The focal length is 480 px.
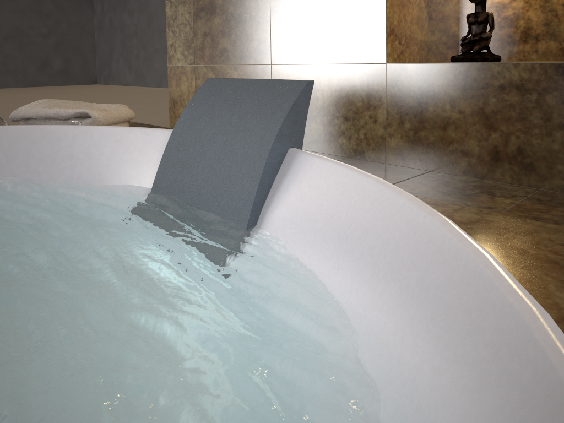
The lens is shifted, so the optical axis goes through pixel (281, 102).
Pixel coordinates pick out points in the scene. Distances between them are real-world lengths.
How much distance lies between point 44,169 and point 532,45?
1526 millimetres

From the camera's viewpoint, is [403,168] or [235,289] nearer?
[235,289]

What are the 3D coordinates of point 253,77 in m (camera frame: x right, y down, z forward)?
(-0.13, -0.11, 2.18)

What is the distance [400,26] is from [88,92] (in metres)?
5.44

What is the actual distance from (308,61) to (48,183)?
109 centimetres

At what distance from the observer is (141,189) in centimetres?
106

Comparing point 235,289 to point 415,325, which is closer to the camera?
point 415,325

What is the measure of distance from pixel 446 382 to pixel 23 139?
1.20 meters

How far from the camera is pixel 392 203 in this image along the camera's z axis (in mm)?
565

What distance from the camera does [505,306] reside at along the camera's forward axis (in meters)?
0.32

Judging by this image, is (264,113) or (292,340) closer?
(292,340)

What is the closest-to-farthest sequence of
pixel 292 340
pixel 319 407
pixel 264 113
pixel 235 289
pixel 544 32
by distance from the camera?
pixel 319 407 < pixel 292 340 < pixel 235 289 < pixel 264 113 < pixel 544 32

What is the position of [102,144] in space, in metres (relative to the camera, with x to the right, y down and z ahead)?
(-0.45, 0.10, 1.18)

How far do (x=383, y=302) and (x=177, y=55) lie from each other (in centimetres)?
229

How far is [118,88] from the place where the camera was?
281 inches

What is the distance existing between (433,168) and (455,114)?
0.64 feet

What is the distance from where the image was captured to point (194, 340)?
484 millimetres

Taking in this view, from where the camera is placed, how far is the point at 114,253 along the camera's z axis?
0.70 meters

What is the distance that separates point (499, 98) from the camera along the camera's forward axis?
4.59 feet

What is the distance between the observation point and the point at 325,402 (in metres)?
0.39

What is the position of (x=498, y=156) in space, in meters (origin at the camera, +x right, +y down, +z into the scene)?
(0.64, 0.16, 1.41)

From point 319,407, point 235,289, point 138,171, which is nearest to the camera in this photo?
point 319,407

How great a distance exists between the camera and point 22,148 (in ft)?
3.98
